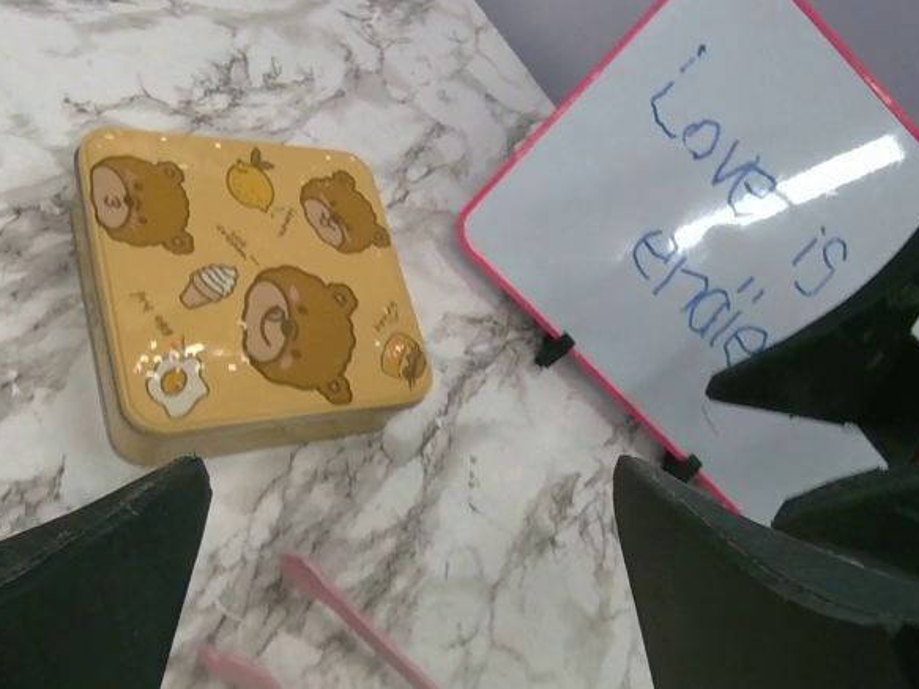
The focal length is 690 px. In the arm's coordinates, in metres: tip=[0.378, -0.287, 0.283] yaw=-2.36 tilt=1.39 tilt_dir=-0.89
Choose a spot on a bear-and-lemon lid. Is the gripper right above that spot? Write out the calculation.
Bear-and-lemon lid: at (251, 289)
Going straight down, the gripper lands at: (167, 633)
Error right in the image ≈ 0.002 m
Error up in the image ≈ 0.178 m
Image right, in the arm's axes = (cos(yaw), sin(yaw)) = (cos(-2.36), sin(-2.36)) = (-0.710, -0.704)
Image up, in the arm's axes = (-sin(yaw), cos(yaw)) = (0.704, -0.710)
Move = error right × image right + error up × image up = 0.002 × (-0.710, -0.704) + 0.178 × (0.704, -0.710) = (0.124, -0.128) m
New position = tip + move = (0.378, -0.287) + (0.124, -0.128) = (0.502, -0.415) m
Distance to move = √(0.124² + (-0.128)²) = 0.178 m
Lined up (within 0.02 m)? 0.178 ≥ 0.02, so no
